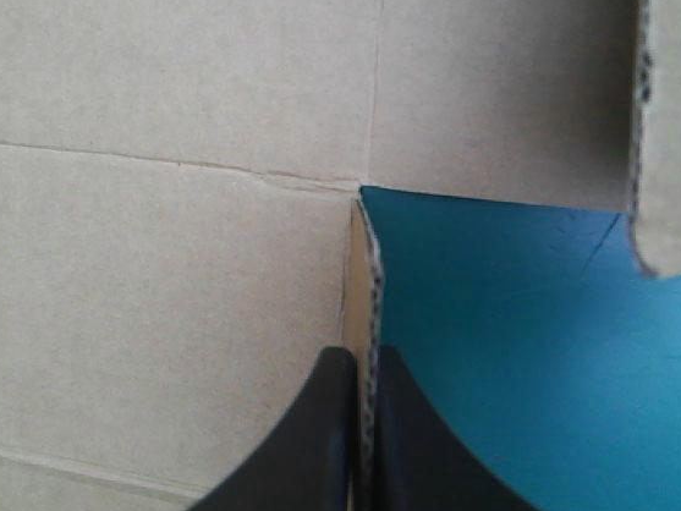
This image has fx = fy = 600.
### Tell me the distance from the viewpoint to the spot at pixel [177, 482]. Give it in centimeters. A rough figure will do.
19 centimeters

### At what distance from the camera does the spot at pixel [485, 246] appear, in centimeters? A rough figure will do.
16 centimeters

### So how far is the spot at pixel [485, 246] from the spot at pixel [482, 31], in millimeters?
55 millimeters

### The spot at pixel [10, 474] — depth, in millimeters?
205 millimeters

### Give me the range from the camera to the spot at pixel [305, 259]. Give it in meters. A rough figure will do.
0.17 meters

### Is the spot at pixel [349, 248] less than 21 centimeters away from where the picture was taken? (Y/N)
Y

